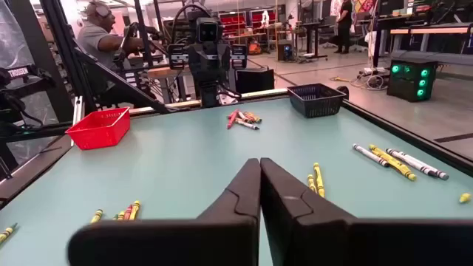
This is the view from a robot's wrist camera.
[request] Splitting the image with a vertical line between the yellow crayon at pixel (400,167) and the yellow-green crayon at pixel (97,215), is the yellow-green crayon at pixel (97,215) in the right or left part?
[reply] left
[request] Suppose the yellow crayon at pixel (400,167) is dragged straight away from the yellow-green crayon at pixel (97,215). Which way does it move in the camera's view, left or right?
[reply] right
